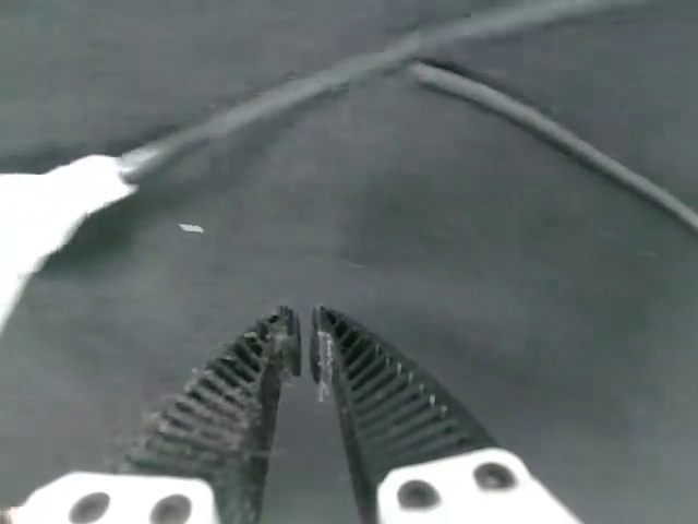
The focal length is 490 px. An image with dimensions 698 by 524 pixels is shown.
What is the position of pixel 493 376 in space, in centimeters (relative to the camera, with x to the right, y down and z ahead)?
(4.8, 3.8, 15.8)

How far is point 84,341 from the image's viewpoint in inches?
5.88

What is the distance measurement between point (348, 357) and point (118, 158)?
77 millimetres

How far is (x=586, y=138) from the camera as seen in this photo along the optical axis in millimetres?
128

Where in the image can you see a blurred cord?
(327, 75)

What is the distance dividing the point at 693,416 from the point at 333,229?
13.9cm

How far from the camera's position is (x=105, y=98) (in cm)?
12.1

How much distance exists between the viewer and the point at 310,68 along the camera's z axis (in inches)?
4.71

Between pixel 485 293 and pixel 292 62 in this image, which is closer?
pixel 292 62

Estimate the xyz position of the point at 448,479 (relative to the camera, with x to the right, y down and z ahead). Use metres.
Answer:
(0.016, 0.035, 0.077)

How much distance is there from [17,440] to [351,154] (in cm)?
14.5

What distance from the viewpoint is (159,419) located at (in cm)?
9.0

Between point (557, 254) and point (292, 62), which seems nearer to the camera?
point (292, 62)

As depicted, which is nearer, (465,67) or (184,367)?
(465,67)

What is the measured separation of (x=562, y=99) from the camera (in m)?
0.12

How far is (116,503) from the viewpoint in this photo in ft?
0.23

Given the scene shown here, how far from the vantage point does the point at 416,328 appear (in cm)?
15.0

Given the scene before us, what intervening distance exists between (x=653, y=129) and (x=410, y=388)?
3.64 inches
